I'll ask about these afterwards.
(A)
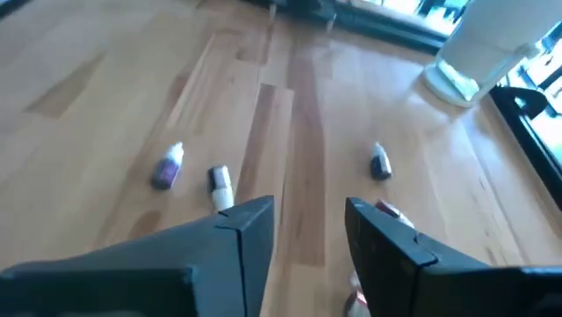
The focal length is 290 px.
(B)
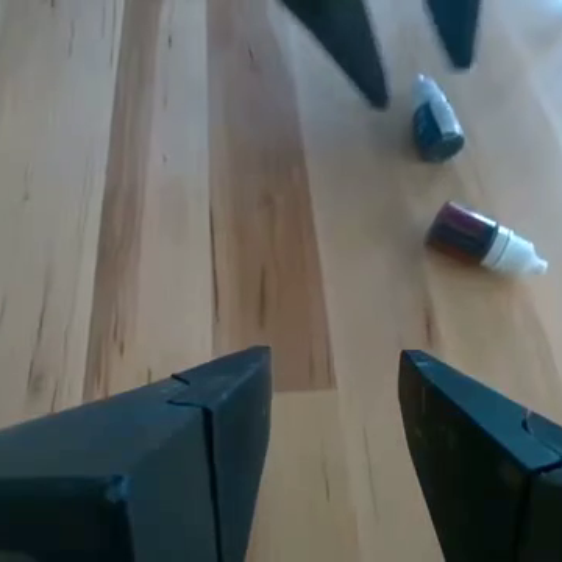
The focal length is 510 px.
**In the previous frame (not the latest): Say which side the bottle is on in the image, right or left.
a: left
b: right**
a

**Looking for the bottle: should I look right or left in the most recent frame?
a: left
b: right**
b

